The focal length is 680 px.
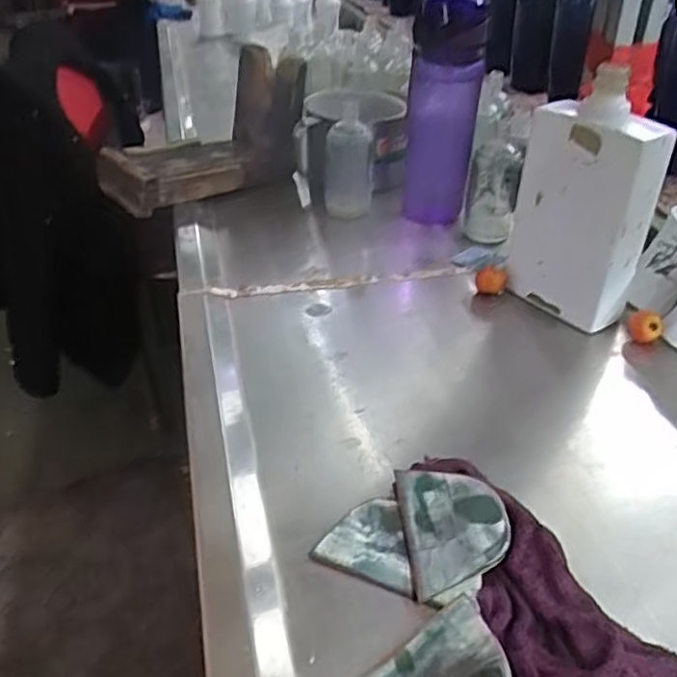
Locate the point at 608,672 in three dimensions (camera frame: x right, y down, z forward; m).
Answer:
(0.127, 0.158, 0.318)

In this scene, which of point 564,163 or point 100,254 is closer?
point 564,163

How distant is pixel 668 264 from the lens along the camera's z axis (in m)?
0.618

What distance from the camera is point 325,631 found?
35.8 centimetres

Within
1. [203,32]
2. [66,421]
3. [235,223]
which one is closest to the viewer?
[235,223]

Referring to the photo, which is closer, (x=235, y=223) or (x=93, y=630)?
(x=235, y=223)

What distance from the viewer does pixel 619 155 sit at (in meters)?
0.533

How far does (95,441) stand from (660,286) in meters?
1.238

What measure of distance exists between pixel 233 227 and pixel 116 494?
59.8 cm

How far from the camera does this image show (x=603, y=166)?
545mm

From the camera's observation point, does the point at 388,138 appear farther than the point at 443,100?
Yes

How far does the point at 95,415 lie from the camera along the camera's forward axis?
1479mm

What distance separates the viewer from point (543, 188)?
0.601 m

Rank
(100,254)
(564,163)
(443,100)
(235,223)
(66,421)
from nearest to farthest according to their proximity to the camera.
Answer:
(564,163) → (443,100) → (235,223) → (100,254) → (66,421)

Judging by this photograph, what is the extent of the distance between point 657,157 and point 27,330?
114.5 centimetres

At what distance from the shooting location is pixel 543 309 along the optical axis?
63.6 cm

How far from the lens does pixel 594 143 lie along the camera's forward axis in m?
0.551

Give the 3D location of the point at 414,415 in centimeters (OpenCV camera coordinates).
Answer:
(6.9, 7.0, 61.1)

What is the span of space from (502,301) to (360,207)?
0.755 feet

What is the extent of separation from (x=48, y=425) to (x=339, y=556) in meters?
1.253

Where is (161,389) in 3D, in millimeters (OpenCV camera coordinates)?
(-385, 111, 1465)

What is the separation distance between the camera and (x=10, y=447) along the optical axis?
1.495m

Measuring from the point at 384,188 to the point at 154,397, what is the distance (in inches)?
32.41
